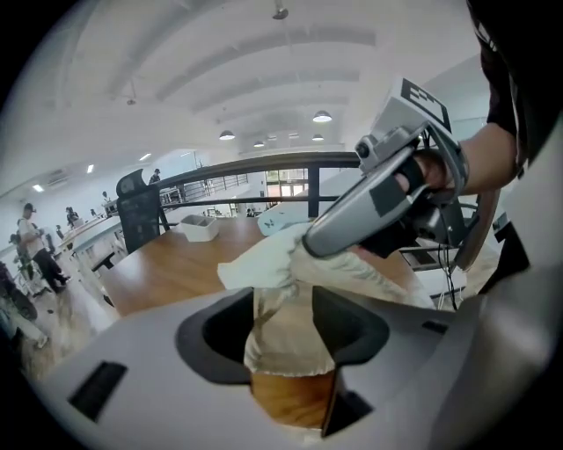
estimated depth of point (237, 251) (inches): 15.3
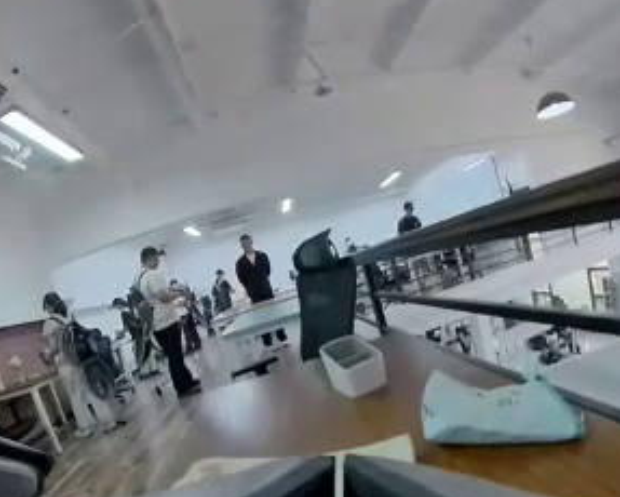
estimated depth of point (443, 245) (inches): 30.9
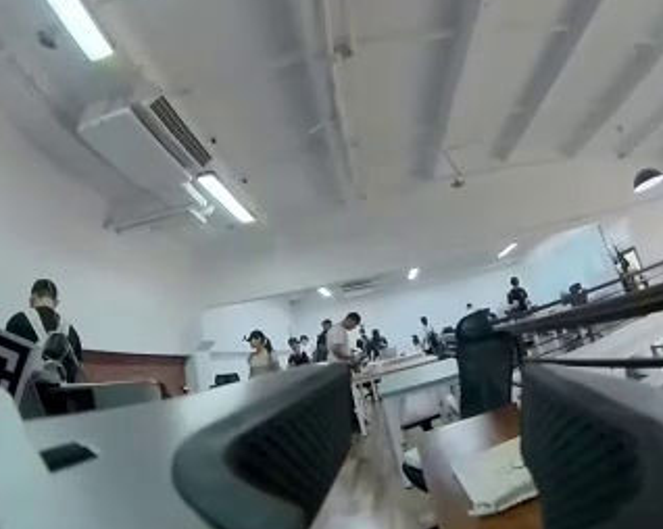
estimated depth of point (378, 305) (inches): 198.3
